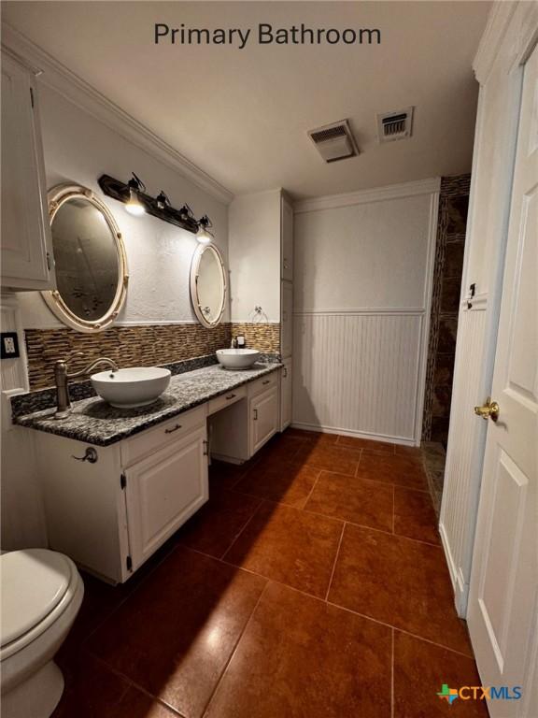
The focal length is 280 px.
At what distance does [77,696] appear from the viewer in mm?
959

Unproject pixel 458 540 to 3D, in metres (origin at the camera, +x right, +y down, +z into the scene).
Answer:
(0.87, 0.84, 1.31)

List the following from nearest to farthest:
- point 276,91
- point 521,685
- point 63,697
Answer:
point 521,685 → point 63,697 → point 276,91

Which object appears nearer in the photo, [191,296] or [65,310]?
[65,310]

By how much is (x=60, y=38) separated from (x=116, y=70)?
0.22 m

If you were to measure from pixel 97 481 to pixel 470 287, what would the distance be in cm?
189

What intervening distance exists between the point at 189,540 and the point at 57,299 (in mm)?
1495

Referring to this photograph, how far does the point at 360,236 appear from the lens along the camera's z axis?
9.04 feet

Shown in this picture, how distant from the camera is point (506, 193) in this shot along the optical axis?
99cm

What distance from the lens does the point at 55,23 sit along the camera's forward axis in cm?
115

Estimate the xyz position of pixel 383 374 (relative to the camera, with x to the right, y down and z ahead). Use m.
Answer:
(1.13, 0.15, 2.81)

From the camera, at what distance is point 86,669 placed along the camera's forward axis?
3.38 ft

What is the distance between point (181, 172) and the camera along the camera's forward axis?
2209 millimetres

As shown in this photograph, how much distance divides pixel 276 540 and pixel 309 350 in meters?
1.89

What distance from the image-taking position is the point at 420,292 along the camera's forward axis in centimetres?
262

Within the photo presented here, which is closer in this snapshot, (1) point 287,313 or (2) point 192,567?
(2) point 192,567

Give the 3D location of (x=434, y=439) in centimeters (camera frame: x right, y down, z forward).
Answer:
(159, 78, 273)

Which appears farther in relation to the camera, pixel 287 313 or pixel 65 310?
pixel 287 313

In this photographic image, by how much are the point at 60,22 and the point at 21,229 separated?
86 centimetres

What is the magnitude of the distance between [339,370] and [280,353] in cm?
67

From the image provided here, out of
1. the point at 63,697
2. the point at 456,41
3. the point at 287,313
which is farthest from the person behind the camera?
the point at 287,313

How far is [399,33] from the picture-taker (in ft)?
3.91

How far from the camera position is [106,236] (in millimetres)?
1698
